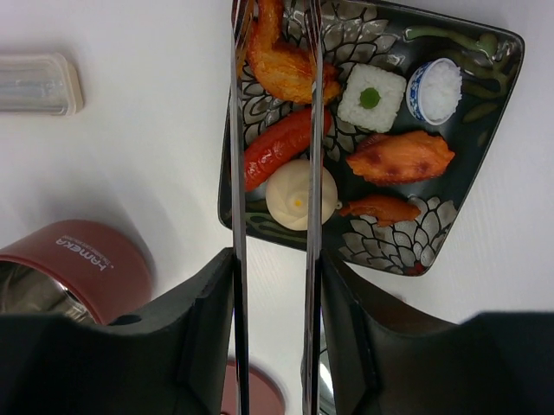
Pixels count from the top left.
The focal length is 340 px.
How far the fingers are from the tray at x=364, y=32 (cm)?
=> 17.7 cm
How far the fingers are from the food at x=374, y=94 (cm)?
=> 14.7 cm
